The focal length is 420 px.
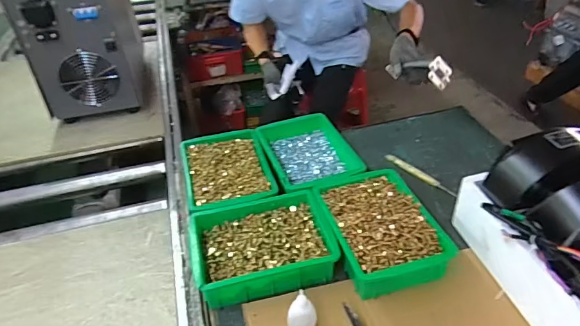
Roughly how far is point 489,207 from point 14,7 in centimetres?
113.8

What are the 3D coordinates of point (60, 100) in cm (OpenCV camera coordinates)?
(-64.6, -17.6, 116.9)

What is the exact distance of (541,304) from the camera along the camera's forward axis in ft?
2.069

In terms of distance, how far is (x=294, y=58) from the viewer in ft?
5.862

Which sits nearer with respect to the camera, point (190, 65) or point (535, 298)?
point (535, 298)

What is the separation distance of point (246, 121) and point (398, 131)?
5.195 ft

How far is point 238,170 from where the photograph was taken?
0.925 meters

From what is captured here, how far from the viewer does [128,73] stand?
1192mm

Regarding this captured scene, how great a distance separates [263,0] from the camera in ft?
5.048

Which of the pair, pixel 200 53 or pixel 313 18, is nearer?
pixel 313 18

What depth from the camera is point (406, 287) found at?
728 mm

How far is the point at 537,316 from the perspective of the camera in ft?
2.120

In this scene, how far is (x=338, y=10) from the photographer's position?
1511 mm

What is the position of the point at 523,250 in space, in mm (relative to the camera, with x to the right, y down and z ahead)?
(360, 135, 642)

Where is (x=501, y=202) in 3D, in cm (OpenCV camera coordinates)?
(36.7, 6.9, 72.5)

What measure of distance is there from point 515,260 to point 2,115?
1.452 meters

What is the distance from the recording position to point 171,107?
1.322 meters

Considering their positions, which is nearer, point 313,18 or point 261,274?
point 261,274

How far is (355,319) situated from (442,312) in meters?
0.158

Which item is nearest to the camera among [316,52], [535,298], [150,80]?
[535,298]

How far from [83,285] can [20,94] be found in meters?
0.918

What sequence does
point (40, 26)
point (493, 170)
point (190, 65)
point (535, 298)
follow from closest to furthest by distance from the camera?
1. point (535, 298)
2. point (493, 170)
3. point (40, 26)
4. point (190, 65)

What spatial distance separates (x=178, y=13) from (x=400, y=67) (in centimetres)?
130.6
